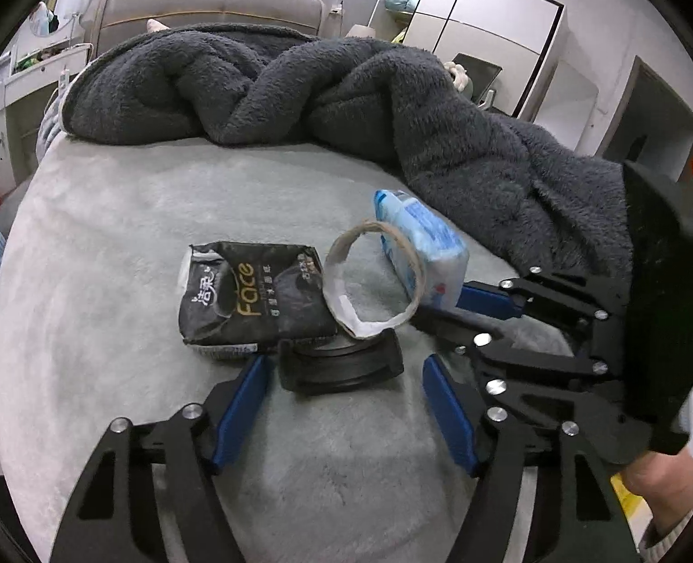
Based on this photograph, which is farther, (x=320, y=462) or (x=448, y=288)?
(x=448, y=288)

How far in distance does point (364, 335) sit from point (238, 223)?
114 millimetres

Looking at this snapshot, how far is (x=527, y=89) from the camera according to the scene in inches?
47.96

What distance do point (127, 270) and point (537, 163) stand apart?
0.35m

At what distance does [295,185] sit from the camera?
23.3cm

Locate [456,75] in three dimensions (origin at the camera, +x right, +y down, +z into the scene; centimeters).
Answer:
(67.6, -126.6, 125.7)

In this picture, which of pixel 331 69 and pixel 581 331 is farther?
pixel 331 69

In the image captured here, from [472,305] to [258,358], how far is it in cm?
12.0

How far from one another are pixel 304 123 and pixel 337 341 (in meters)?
0.28

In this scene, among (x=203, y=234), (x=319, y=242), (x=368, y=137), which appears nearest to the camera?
(x=203, y=234)

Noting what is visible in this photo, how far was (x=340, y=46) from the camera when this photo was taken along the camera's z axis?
0.24 meters

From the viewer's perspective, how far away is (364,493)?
83 mm

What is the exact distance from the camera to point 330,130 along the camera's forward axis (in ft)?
0.98

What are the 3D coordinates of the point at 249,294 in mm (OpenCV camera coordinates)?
(-43, 6, 118)

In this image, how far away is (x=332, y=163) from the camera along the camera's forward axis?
29.4 centimetres

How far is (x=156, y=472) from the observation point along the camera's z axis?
65mm

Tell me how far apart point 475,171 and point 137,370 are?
31.3 centimetres

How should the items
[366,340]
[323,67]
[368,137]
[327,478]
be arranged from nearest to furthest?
[327,478], [366,340], [323,67], [368,137]

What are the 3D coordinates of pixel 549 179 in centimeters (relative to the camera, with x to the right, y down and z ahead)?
(19.4, -9.9, 20.1)

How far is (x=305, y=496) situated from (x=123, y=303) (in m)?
0.12

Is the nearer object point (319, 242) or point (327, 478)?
point (327, 478)

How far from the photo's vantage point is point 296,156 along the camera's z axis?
283 millimetres

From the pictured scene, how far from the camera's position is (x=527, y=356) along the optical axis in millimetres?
95
